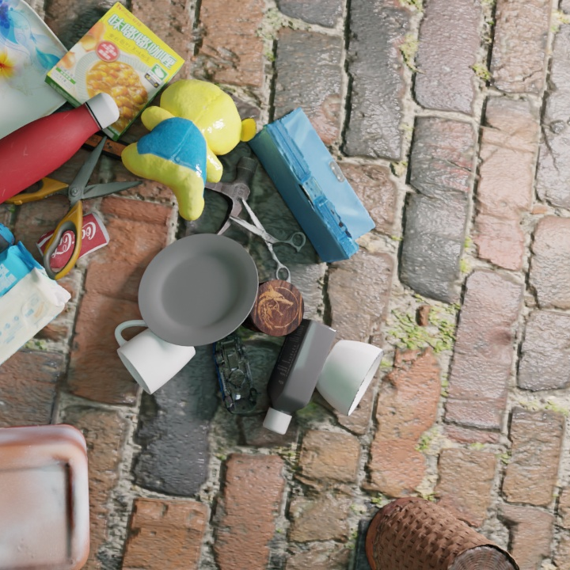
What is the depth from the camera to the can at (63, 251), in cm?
104.5
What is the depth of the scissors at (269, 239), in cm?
110.7
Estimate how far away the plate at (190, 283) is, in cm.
104.2
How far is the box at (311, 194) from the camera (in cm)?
110.4
